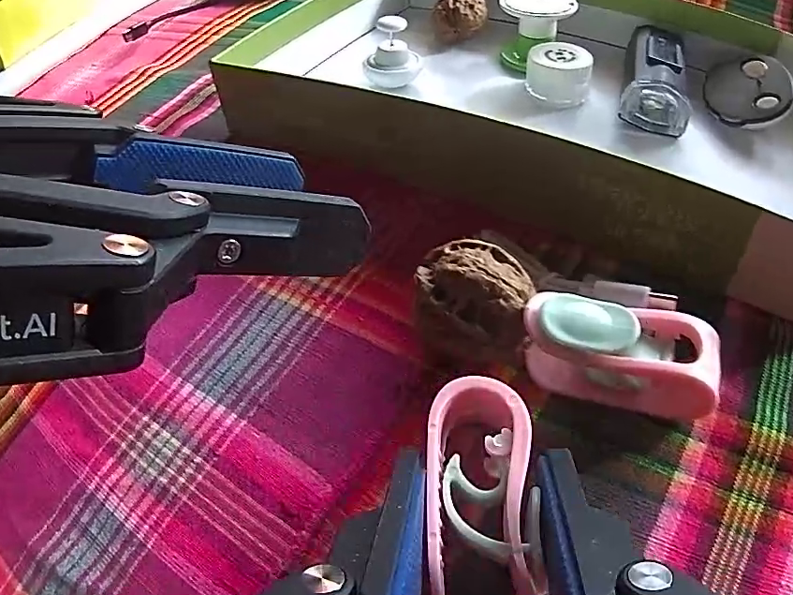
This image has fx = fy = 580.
(1) Horizontally in the image, is the box at (770, 216) on the left or the right of the walnut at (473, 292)?
[A] right [B] left
Solution: [A]
(2) The pink clip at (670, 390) is the target. Which way does the walnut have to move in the image to reach it, right or left?
[A] left [B] right
Solution: [B]
(3) Is a gripper opening of 6cm wide enough to fit around the walnut?
[A] No [B] Yes
Solution: [B]
(4) Against the walnut, is the pink clip down or up in the picture?
[A] down [B] up
Solution: [A]
